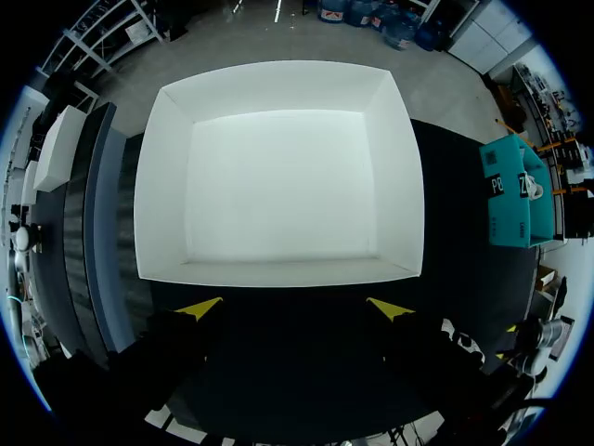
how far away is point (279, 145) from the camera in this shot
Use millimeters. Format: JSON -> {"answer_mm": 347}
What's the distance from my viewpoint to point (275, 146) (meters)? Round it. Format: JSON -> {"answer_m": 0.35}
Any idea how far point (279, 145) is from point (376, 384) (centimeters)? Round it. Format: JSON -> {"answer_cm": 60}
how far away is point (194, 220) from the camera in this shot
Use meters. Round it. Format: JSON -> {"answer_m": 0.35}
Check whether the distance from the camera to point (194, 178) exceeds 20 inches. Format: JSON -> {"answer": false}
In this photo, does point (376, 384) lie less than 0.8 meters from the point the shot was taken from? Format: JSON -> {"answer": true}
